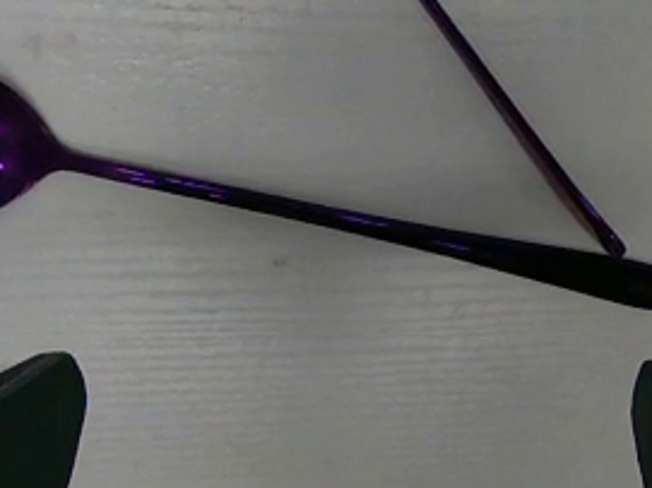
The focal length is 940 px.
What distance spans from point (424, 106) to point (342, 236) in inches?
1.45

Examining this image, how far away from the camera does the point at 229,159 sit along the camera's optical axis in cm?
22.5

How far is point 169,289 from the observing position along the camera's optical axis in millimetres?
233

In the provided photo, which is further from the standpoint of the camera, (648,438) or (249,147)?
(249,147)

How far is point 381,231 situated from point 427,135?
0.084ft

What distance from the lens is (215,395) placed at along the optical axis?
239mm

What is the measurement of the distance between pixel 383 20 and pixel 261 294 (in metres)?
0.07

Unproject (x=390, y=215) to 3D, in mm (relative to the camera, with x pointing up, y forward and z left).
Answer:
(7, 227, -16)

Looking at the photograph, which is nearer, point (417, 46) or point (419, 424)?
point (417, 46)

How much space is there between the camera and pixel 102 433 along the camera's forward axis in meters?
0.24

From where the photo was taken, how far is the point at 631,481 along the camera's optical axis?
24.4 cm

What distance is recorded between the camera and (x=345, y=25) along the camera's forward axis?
217 millimetres

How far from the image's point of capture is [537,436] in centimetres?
24.1

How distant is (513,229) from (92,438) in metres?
0.12

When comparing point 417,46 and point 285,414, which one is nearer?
point 417,46

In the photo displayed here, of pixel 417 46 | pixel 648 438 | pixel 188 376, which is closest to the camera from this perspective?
pixel 648 438

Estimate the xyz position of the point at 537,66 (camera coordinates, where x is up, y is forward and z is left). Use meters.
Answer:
(0.042, 0.218, -0.050)

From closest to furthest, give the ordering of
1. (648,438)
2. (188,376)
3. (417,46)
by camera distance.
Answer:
(648,438), (417,46), (188,376)

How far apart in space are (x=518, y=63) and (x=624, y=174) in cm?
3.8

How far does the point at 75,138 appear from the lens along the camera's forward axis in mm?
224

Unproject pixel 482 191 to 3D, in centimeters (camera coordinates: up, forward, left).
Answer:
(1.3, 22.6, -3.8)

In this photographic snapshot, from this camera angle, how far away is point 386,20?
0.22 m

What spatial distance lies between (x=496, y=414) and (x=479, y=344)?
0.02 m
